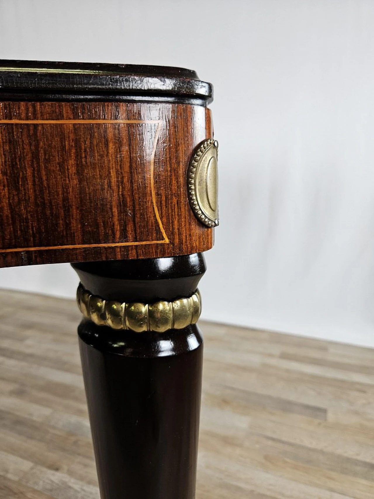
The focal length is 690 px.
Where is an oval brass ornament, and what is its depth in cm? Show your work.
Pixel: (204, 182)
Edges: (204, 141), (205, 224)
Apparent size = sqrt((205 - 204)**2 + (224 - 141)**2) = 83 px
Physical size ~ 5.0 cm
Depth = focal length * physical size / apparent size = 690 * 5.0 / 83 = 41.6 cm
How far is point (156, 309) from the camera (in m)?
0.426
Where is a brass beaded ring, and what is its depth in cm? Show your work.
Pixel: (139, 312)
Edges: (79, 309), (199, 315)
Apparent size = sqrt((199 - 79)**2 + (315 - 309)**2) = 120 px
Physical size ~ 7.5 cm
Depth = focal length * physical size / apparent size = 690 * 7.5 / 120 = 43.1 cm
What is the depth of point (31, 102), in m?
0.365
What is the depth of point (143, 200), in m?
0.391
